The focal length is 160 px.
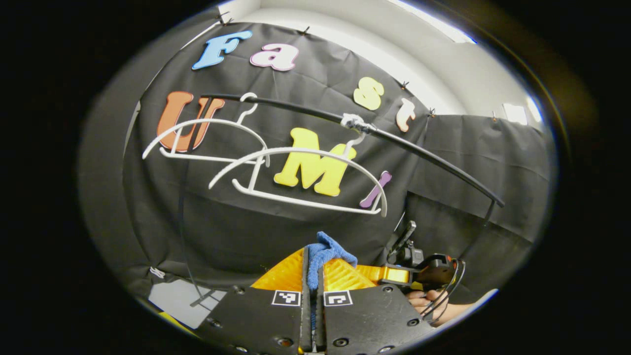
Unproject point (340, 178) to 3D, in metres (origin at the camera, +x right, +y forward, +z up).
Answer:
(0.121, 0.739, 0.011)

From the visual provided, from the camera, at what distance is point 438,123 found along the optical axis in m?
0.783

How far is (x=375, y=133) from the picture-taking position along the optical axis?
24.3cm

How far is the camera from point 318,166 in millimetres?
681

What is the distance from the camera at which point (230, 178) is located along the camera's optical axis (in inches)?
21.43

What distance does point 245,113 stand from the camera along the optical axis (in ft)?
0.973

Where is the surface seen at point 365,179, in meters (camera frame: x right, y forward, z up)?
(0.268, 0.812, 0.007)

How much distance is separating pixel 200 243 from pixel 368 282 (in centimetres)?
78.9

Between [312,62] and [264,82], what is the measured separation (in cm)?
25.5

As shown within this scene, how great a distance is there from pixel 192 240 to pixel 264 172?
52.5 cm

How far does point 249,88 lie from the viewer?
485 millimetres

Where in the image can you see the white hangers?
[296,172]

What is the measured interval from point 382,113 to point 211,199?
0.943 meters

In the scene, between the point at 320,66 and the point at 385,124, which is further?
the point at 385,124

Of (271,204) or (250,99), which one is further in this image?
(271,204)

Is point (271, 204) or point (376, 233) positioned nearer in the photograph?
point (271, 204)

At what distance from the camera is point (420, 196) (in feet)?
2.977

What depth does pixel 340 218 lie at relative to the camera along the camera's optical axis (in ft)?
2.544
